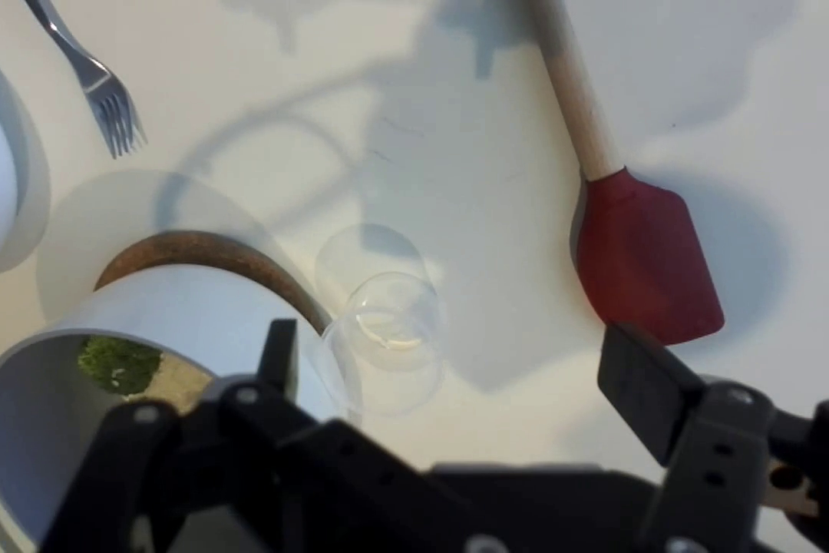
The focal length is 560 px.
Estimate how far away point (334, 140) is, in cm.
33.3
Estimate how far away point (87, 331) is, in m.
0.270
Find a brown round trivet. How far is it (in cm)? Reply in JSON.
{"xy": [179, 246], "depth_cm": 37.0}
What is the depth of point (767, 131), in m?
0.283
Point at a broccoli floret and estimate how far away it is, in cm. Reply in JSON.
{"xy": [117, 362], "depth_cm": 37.5}
